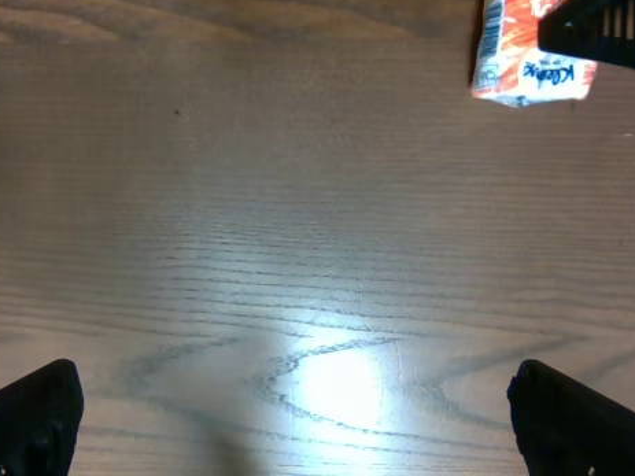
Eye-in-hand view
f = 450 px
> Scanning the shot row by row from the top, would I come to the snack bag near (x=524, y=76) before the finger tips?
yes
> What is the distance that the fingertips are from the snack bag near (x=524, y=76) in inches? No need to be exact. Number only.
9
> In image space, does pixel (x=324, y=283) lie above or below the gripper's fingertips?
above
